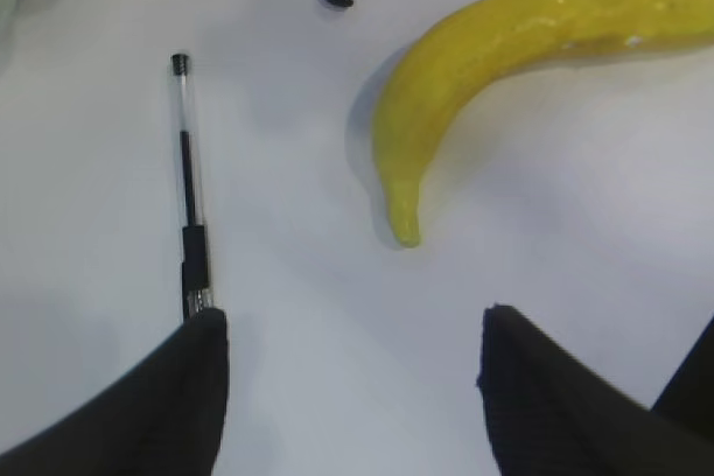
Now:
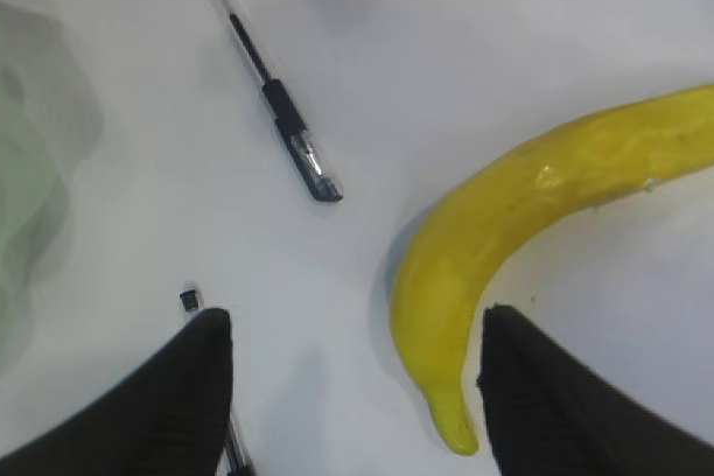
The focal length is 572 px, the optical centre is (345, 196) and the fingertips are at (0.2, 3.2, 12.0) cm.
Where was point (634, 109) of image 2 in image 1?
out of view
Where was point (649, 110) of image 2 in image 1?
out of view
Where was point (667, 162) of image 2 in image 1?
[653, 25]
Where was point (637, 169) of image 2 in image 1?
[627, 24]
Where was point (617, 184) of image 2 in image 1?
[607, 33]
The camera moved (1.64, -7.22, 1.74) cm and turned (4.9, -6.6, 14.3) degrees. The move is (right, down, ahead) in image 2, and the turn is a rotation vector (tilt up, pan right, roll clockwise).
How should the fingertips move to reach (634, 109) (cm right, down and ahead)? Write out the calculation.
In image 1: out of view, so can't triangulate
Estimated depth: about 22.4 cm
Right of the camera = (x - centre x) * depth / focal length = (634 - 345) * 22.4 / 572 = 11.3 cm
Down from the camera = (y - centre y) * depth / focal length = (109 - 196) * 22.4 / 572 = -3.4 cm
From the fingertips = (right, down, depth) - fingertips = (11.3, -3.4, 22.4) - (0.2, 3.2, 12.0) = (11.1, -6.6, 10.4) cm
Would closing now pinch that exact spot? no
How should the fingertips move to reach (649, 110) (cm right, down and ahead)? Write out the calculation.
In image 1: out of view, so can't triangulate
Estimated depth: about 22.2 cm
Right of the camera = (x - centre x) * depth / focal length = (649 - 345) * 22.2 / 572 = 11.8 cm
Down from the camera = (y - centre y) * depth / focal length = (110 - 196) * 22.2 / 572 = -3.3 cm
From the fingertips = (right, down, depth) - fingertips = (11.8, -3.3, 22.2) - (0.2, 3.2, 12.0) = (11.6, -6.5, 10.2) cm
Would closing now pinch that exact spot? no
